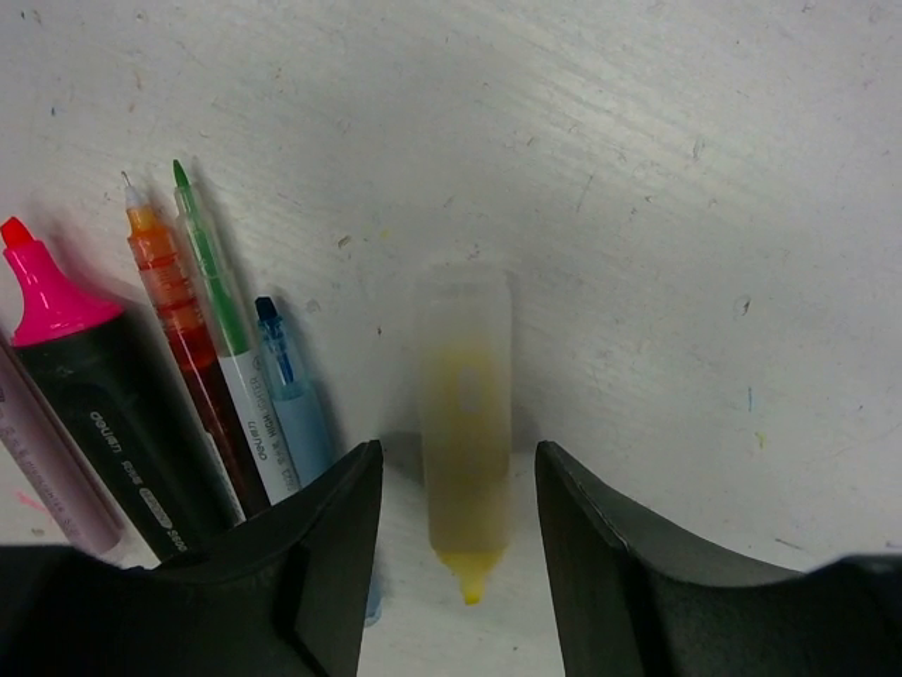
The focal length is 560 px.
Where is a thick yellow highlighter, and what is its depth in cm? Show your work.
Position in the image: (461, 299)
Edges: (423, 434), (510, 434)
Span in the image = 510 − 423 = 87 px
True span ≈ 2.3 cm
Distance from the camera = focal length × true span ÷ span in the image = 560 × 2.3 ÷ 87 = 14.8 cm
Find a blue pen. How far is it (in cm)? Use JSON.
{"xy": [292, 391], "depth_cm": 14.1}
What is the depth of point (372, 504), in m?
0.131
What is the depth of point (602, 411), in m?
0.151
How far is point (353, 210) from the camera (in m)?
0.130
